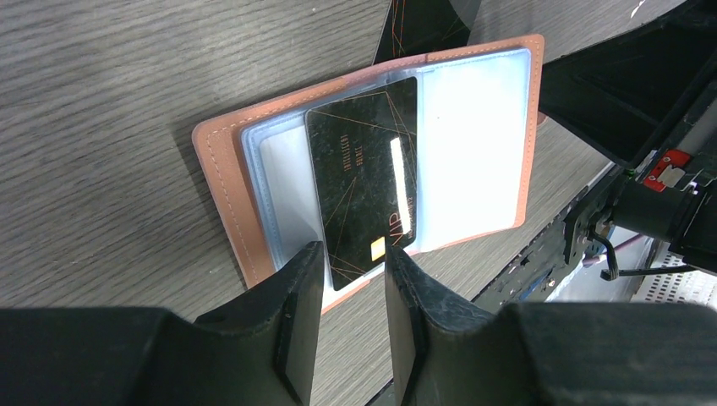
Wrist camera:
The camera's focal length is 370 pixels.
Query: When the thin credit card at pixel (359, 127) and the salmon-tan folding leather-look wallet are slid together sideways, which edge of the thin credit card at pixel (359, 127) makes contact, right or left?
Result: Right
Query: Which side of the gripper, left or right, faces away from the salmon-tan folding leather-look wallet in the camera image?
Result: Left
